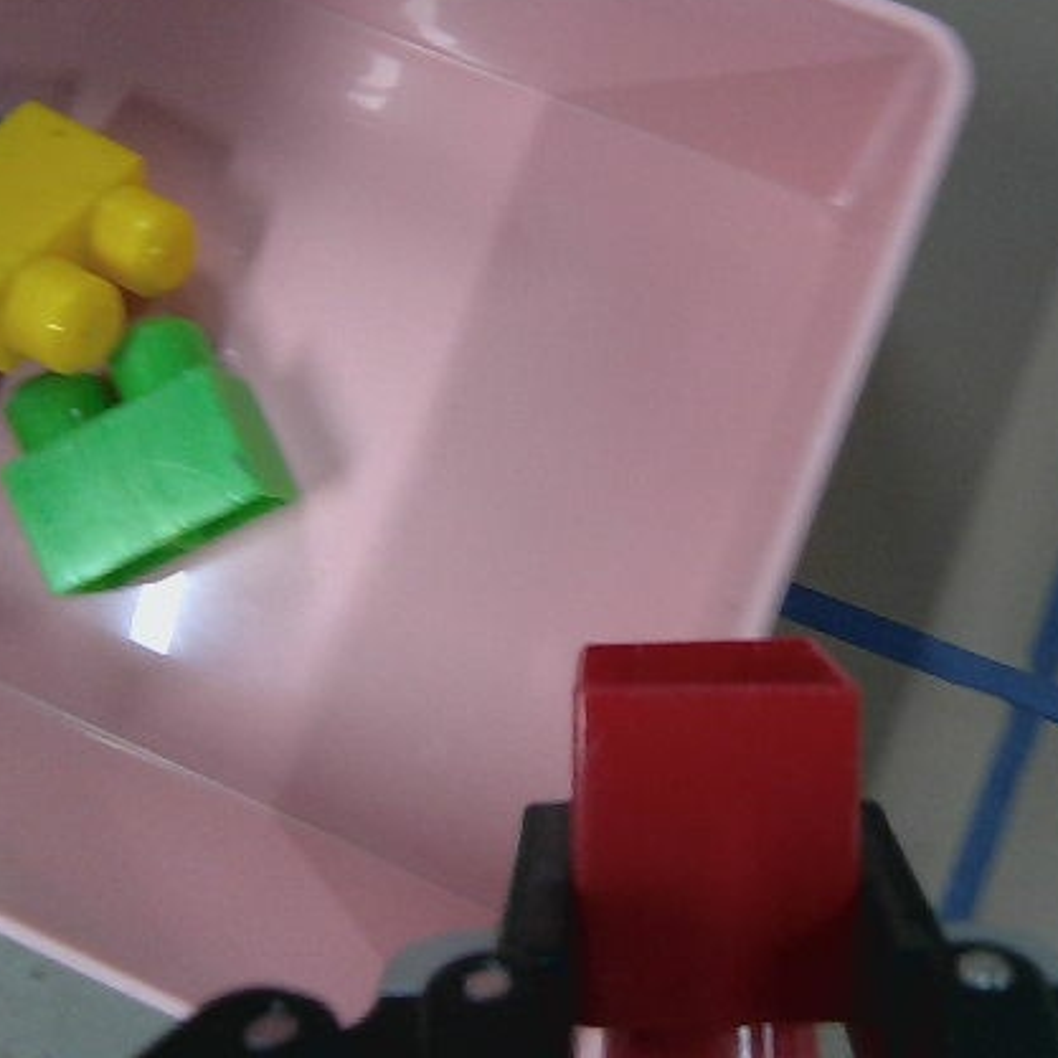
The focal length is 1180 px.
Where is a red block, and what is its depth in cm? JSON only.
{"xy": [714, 815], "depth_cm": 12.8}
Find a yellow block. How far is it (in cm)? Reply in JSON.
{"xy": [3, 257], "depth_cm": 31.2}
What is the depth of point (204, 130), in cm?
35.6
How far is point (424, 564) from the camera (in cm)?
33.8
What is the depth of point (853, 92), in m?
0.276
